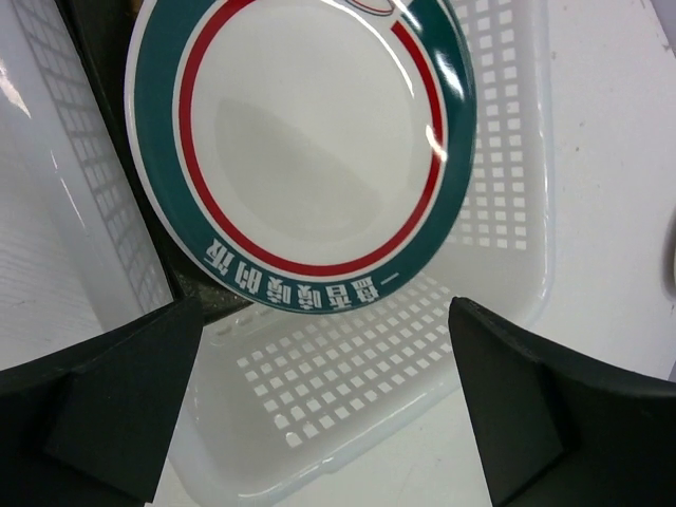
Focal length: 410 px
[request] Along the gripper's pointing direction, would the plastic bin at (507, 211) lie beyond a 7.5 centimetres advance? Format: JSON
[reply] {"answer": true}
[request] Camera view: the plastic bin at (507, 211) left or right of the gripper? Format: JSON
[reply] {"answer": "right"}
